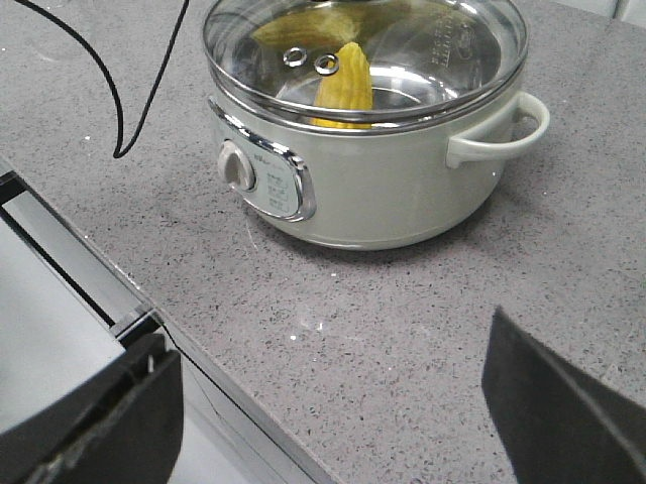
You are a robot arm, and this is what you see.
Is the spot at pixel x=396, y=410 more than 200 millimeters from where the picture was taken? Yes
Depth estimate for the spot at pixel x=537, y=114, please. (Unit: mm) 328 millimeters
The spot at pixel x=625, y=465 is how far from the spot at pixel x=219, y=250 (mm)? 388 millimeters
Estimate the camera's range to the spot at pixel x=591, y=104. (Unit: mm) 528 millimeters
What is the Euclidean distance between the spot at pixel x=154, y=412 and the spot at pixel x=591, y=104 (mm)? 559 millimeters
What's the camera's distance to the spot at pixel x=154, y=412 (mm)? 101 millimeters
What's the distance to the spot at pixel x=219, y=250 from the camera position (mm)? 431 millimeters
